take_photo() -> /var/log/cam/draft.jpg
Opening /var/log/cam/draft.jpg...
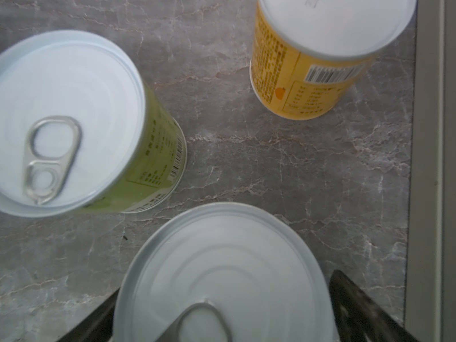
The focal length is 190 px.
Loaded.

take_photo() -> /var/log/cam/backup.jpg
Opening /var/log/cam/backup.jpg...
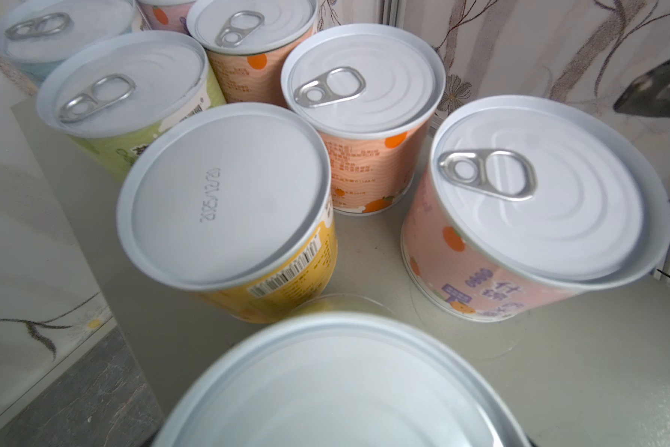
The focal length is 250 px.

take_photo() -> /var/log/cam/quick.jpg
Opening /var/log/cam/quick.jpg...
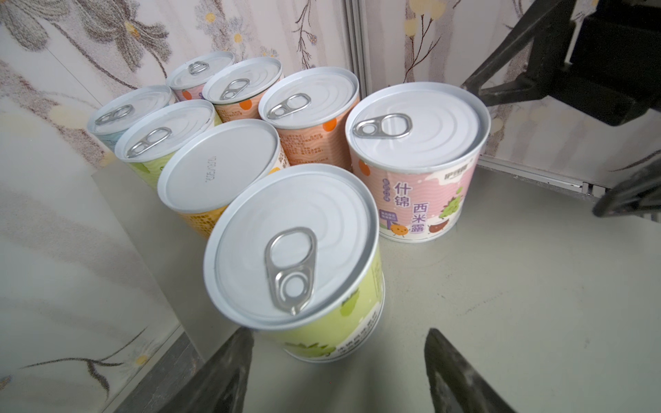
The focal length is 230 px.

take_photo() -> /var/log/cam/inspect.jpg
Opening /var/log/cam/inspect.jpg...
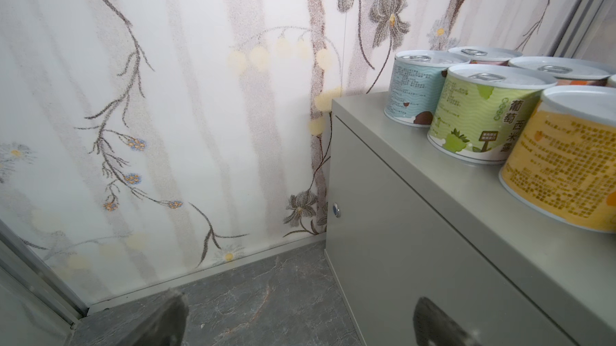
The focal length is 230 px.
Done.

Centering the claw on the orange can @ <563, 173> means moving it 0.16m right and 0.02m up.
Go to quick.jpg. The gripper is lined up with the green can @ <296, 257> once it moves 0.02m left and 0.03m up.
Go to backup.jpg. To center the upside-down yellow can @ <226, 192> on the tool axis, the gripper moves 0.04m left and 0.06m up.
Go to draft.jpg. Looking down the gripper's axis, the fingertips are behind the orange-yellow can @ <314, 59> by 0.04m.
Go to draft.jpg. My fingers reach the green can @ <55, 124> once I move 0.08m left, 0.07m up and 0.02m forward.
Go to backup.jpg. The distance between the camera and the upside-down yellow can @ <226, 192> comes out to 0.09m.
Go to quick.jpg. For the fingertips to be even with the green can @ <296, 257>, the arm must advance 0.01m.
